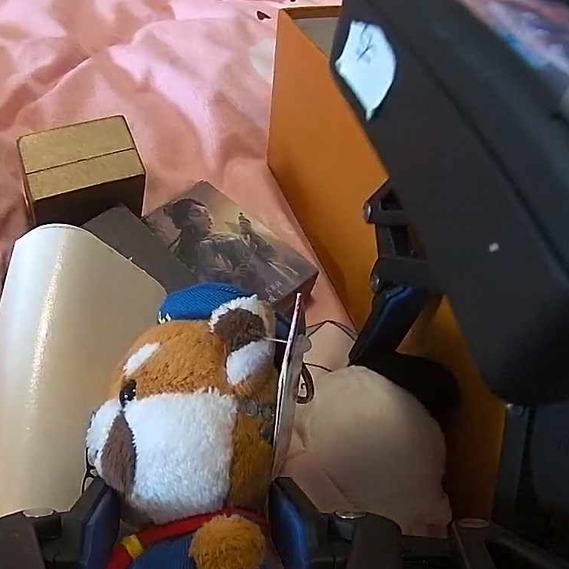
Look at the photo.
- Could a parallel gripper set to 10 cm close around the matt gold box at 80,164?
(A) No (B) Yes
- B
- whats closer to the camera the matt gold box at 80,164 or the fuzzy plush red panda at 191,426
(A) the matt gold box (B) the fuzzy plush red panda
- B
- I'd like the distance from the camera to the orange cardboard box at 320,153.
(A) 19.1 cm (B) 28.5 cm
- B
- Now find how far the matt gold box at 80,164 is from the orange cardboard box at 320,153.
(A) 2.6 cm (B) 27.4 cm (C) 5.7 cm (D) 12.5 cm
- D
